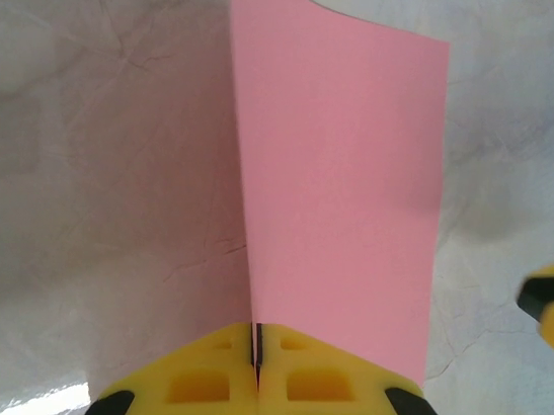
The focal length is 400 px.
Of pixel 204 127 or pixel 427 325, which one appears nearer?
pixel 204 127

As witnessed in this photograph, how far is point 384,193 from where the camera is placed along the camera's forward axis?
183 millimetres

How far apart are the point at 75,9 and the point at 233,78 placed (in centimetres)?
4.9

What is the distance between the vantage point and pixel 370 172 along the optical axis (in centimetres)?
17.5

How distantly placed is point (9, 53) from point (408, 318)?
0.202 m

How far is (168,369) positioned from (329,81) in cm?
12.0

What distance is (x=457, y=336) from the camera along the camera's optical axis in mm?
245

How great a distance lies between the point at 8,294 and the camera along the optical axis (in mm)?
97

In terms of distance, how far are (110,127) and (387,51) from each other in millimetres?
120

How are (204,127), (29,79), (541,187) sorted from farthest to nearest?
1. (541,187)
2. (204,127)
3. (29,79)

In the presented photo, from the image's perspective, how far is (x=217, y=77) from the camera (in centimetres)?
12.3

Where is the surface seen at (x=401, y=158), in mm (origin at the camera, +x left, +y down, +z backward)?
(-57, -23, -186)

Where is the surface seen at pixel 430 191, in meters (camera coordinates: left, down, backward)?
(-0.078, -0.008, -0.205)

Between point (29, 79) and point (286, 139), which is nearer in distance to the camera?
point (29, 79)

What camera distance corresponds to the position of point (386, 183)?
0.182 metres

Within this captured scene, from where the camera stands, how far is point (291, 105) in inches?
5.62

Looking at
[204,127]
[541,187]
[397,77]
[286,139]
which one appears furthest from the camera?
[541,187]

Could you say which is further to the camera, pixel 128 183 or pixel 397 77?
pixel 397 77

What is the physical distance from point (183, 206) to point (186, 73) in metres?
0.041

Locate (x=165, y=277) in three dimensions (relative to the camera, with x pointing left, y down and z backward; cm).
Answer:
(3.5, 2.2, -12.3)

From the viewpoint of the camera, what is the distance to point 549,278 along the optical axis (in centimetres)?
18.5

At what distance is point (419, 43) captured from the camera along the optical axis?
181mm

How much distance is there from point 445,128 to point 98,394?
7.45 inches
